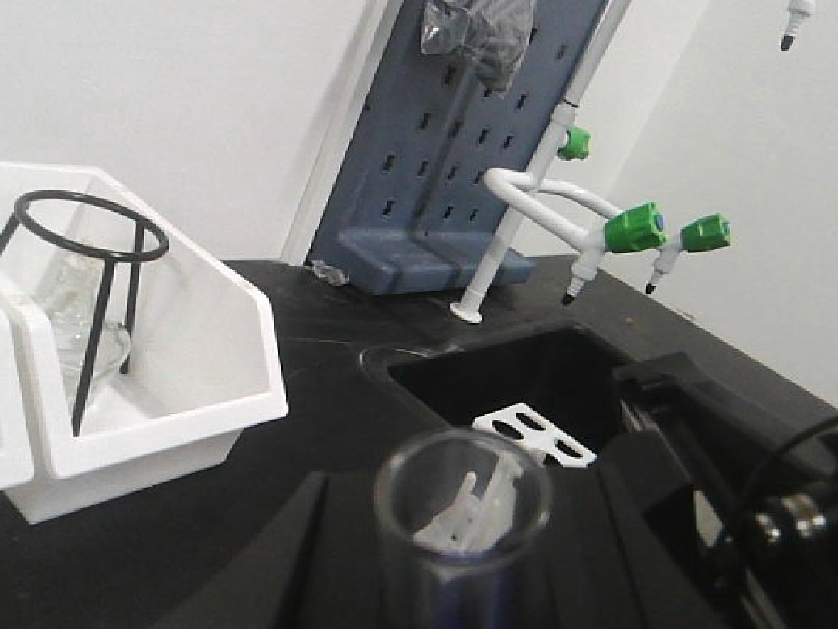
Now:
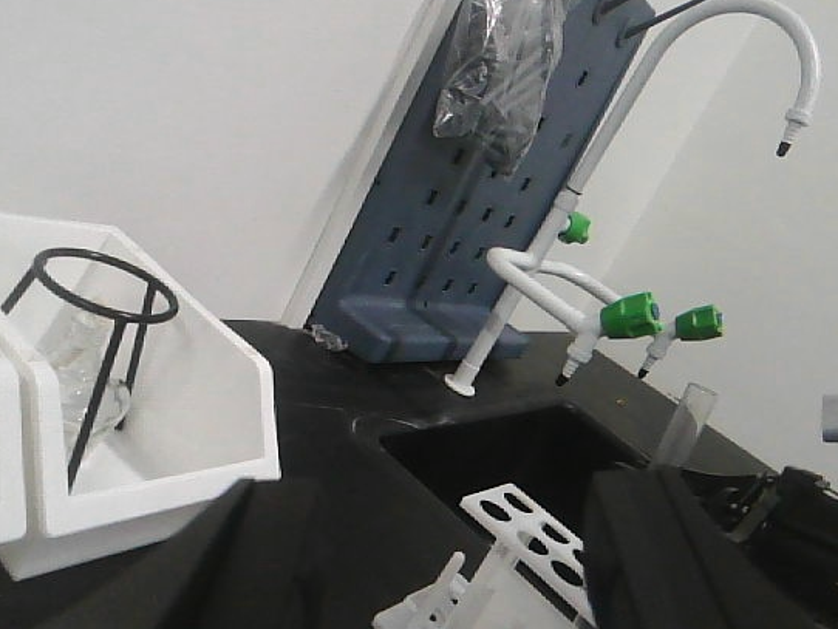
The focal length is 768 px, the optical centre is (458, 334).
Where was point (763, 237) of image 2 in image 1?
[769, 142]
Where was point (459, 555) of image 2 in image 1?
[471, 476]
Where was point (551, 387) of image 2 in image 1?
[558, 309]
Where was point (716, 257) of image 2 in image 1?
[722, 166]
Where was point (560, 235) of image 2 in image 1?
[559, 152]
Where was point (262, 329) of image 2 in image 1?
[261, 268]
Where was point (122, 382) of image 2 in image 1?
[121, 325]
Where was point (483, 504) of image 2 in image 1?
[495, 424]
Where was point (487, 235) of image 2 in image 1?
[486, 158]
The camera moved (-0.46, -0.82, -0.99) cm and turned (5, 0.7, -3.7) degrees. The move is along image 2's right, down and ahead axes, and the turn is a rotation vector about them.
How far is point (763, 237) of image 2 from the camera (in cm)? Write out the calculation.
Match in image 1: (769, 142)
Lens distortion: small
Corrected for the turn = (769, 142) rotated by (-5, -0.7, 3.7) degrees = (762, 232)
Parallax in y = 232 − 237 = -5 px, too small to triangulate
Depth by eye ≈ 140.8 cm
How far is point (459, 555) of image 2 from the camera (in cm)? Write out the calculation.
Match in image 1: (471, 476)
Lens distortion: small
Corrected for the turn = (471, 476) rotated by (-5, -0.7, 3.7) degrees = (450, 547)
Parallax in x = 450 − 459 = -9 px, too small to triangulate
Depth by eye ≈ 49.7 cm
